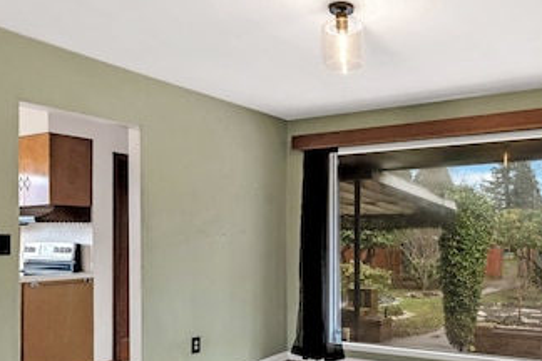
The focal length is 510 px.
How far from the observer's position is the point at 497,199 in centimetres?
405

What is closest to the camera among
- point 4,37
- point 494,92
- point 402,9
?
point 402,9

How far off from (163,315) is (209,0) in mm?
2276

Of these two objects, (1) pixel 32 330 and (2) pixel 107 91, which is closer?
(2) pixel 107 91

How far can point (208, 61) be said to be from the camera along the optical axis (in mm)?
3580

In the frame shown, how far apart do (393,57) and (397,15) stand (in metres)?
0.62

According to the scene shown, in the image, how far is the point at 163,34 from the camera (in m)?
3.16

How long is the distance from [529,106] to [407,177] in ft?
4.08

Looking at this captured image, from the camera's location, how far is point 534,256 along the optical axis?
12.5 feet

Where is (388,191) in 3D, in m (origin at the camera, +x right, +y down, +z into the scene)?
(1.12, 0.10, 4.72)

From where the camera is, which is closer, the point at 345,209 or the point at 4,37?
the point at 4,37

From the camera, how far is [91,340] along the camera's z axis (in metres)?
4.93

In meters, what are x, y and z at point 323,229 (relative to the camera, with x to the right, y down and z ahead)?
(0.51, 0.47, 4.80)

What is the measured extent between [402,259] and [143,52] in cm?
271

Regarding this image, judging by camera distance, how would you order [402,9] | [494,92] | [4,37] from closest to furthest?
[402,9], [4,37], [494,92]

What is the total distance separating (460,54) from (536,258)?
1.81 m

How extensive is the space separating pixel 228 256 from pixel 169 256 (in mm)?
624

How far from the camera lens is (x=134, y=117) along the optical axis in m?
3.86

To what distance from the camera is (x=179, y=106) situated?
420cm

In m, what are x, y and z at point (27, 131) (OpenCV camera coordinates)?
(-2.12, -0.41, 5.17)

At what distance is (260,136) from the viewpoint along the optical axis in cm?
490

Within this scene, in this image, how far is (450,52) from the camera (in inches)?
124
